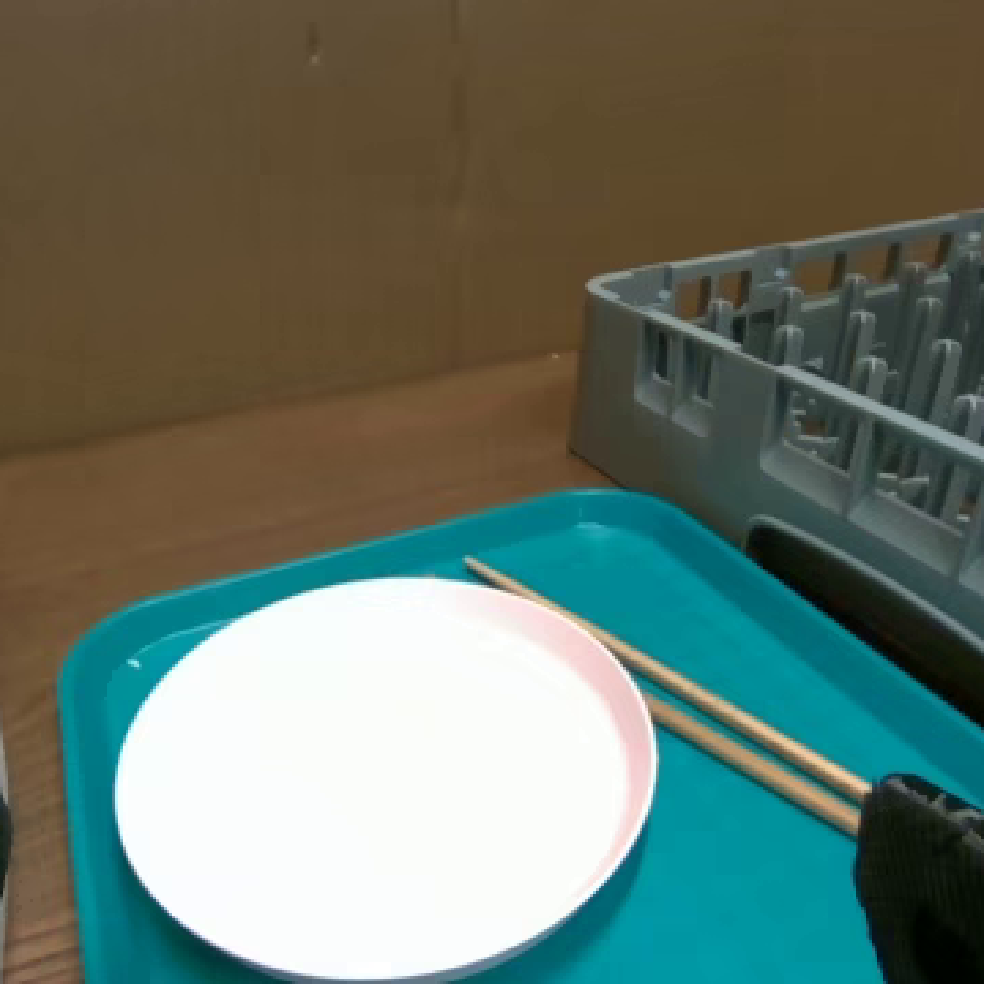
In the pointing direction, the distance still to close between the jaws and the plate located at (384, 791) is 16.3 centimetres.
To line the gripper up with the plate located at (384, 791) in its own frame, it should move 1.9 centimetres left and 15.8 centimetres down.
